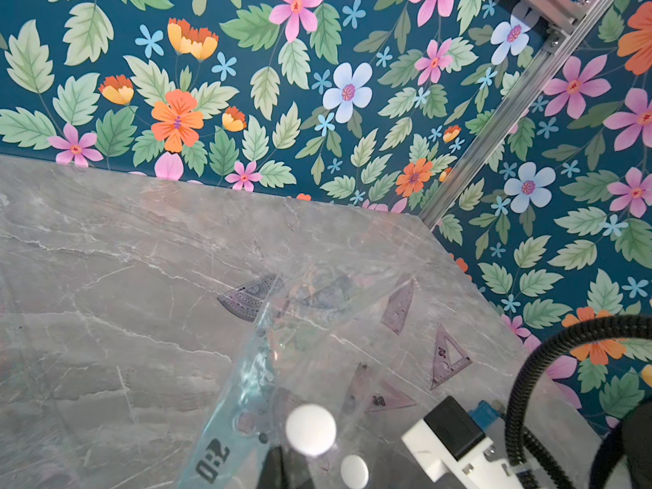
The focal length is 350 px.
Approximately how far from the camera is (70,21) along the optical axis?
375 millimetres

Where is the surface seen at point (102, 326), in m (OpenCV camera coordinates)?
(-0.208, 0.071, 0.301)

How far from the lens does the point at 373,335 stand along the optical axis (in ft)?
1.54

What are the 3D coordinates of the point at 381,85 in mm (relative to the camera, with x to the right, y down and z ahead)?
(86, -242, 601)

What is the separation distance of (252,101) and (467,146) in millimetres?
484

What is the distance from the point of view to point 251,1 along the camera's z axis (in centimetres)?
44.5

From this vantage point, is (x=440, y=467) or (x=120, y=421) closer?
(x=440, y=467)

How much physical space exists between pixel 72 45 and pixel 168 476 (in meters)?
0.44

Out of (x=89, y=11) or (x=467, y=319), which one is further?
(x=467, y=319)

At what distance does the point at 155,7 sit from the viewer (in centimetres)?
40.3

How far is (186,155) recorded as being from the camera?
20.62 inches

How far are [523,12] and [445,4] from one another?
161 millimetres

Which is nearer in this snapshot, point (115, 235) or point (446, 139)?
point (115, 235)

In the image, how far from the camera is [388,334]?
19.08 inches

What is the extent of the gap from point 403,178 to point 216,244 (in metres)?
0.45

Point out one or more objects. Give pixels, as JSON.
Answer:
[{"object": "clear plastic ruler pouch", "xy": [272, 365]}]

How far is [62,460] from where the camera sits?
0.22 meters

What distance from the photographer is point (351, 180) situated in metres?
0.70
